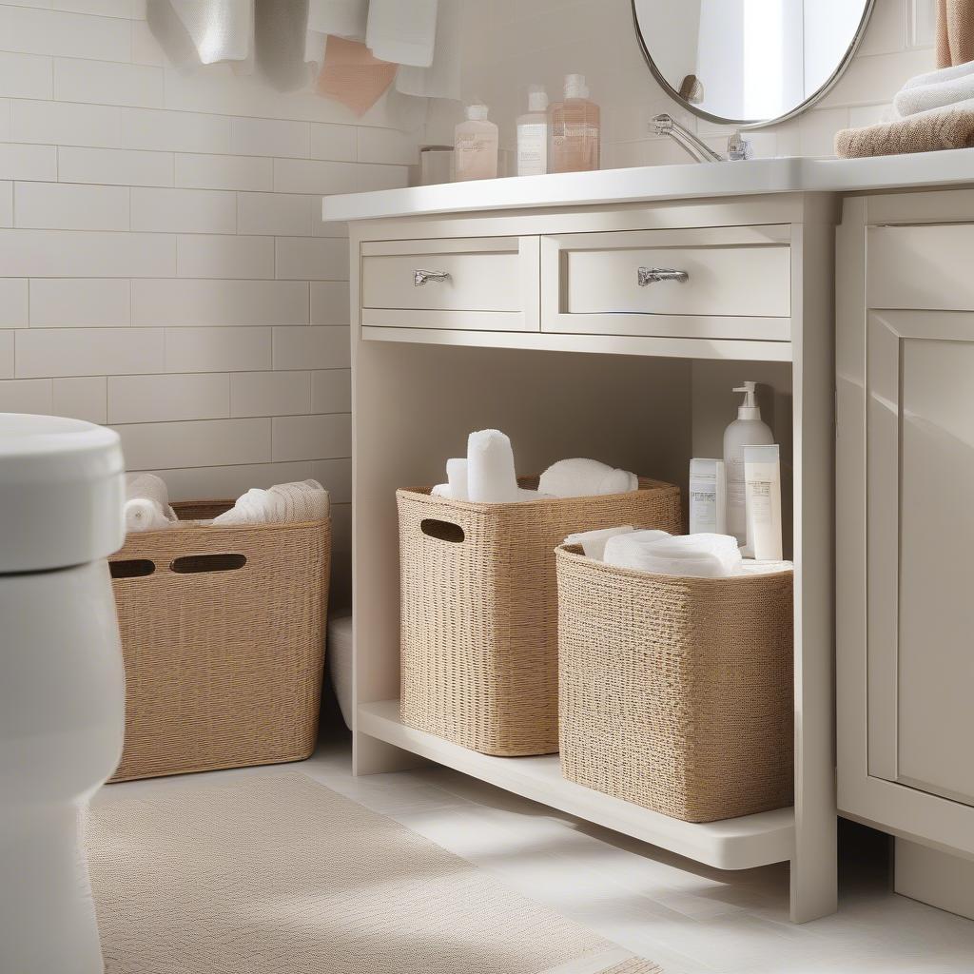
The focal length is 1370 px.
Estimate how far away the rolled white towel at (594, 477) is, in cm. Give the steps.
Edges: (539, 477), (637, 478)
Actual span ≈ 15.1 cm
Span in the image = √((637 - 539)² + (478 - 477)²) = 98 px
Distance from the camera = focal length · actual span / span in the image = 1370 · 15.1 / 98 = 211.1 cm
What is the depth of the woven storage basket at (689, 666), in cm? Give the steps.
Edges: (677, 577), (677, 819)
Actual span ≈ 29.6 cm
Span in the image = 819 - 577 = 242 px
Distance from the camera = focal length · actual span / span in the image = 1370 · 29.6 / 242 = 167.6 cm
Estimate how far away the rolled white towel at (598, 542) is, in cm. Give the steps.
Edges: (563, 543), (634, 530)
Actual span ≈ 9.9 cm
Span in the image = √((634 - 563)² + (543 - 530)²) = 72 px
Distance from the camera = focal length · actual span / span in the image = 1370 · 9.9 / 72 = 188.4 cm
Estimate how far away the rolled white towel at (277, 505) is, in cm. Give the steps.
Edges: (212, 520), (329, 505)
Actual span ≈ 20.3 cm
Span in the image = √((329 - 212)² + (520 - 505)²) = 118 px
Distance from the camera = focal length · actual span / span in the image = 1370 · 20.3 / 118 = 235.7 cm
